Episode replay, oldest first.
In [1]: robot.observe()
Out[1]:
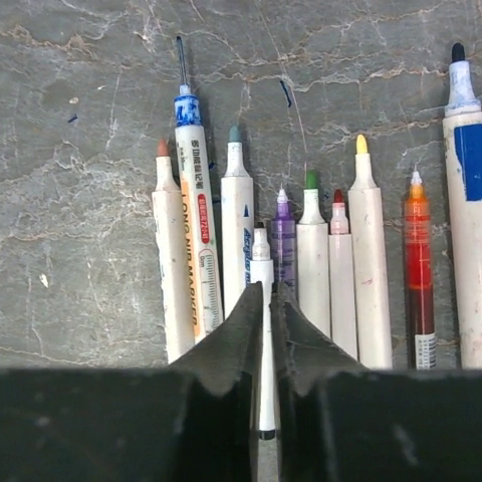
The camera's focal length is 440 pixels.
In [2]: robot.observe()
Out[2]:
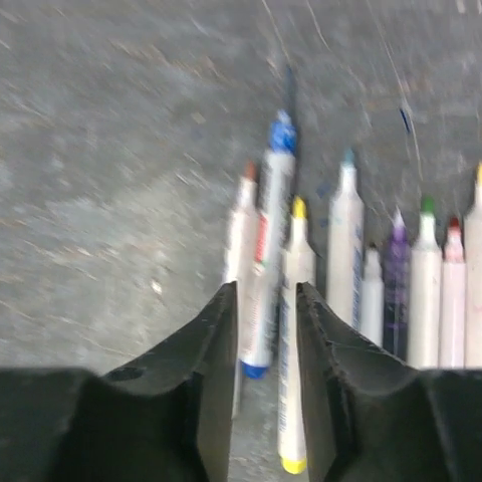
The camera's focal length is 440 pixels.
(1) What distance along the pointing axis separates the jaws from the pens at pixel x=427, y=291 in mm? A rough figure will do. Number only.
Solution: 10
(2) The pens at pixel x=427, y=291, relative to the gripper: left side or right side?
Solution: right
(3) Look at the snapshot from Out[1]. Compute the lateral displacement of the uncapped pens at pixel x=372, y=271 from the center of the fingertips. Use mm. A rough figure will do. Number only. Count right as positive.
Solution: +39
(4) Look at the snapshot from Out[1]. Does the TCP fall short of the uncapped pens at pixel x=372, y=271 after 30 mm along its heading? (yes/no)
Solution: No.
